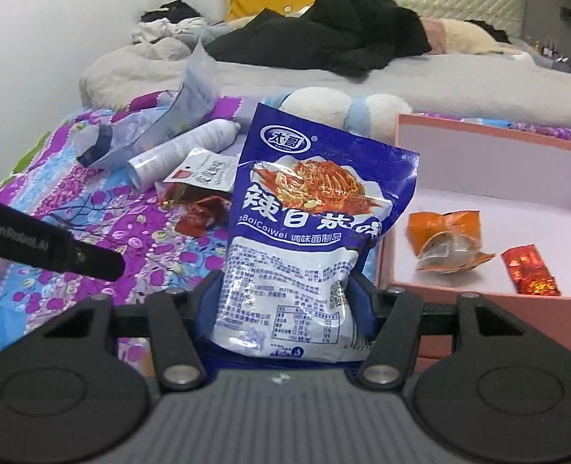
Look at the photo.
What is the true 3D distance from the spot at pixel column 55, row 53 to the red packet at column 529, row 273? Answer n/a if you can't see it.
approximately 1.656 m

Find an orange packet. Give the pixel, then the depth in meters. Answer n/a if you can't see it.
column 444, row 239, 0.358 m

